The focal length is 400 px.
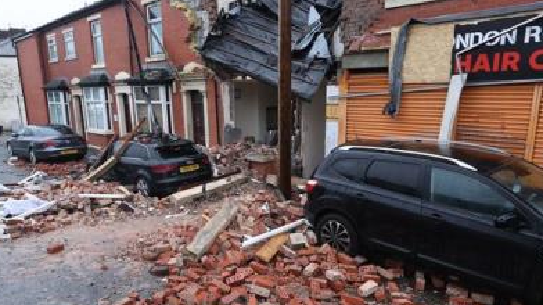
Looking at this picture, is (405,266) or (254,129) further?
(254,129)

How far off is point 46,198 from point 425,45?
8.68m

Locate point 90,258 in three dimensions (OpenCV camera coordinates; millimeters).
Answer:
(-2753, 1609, 5723)

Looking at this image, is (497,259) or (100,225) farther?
(100,225)

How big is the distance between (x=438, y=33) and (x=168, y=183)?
6.21 metres

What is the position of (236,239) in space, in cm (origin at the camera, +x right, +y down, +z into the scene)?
(-55, 133, 595)

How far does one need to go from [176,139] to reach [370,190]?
19.7 ft

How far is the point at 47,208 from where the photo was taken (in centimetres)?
794

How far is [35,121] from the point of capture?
24.6 m

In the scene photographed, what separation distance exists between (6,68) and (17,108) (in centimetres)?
316

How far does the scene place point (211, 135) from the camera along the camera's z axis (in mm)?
13346

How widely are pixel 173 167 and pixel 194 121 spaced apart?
5354mm

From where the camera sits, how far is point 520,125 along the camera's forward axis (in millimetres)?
6536

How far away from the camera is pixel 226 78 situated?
1122 cm

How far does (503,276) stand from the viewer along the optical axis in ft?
13.8

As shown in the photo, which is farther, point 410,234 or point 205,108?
point 205,108

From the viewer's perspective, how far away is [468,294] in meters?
4.61

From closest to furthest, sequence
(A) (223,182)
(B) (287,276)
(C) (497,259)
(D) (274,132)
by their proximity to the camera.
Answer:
1. (C) (497,259)
2. (B) (287,276)
3. (A) (223,182)
4. (D) (274,132)

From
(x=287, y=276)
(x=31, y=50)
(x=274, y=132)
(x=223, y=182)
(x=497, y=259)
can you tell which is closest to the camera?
(x=497, y=259)

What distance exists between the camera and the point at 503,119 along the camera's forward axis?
6.68 meters

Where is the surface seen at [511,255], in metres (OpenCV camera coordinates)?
(2.41, 1.05, 4.13)

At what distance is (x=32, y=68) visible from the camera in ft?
75.6

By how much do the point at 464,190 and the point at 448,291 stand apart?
3.91 ft
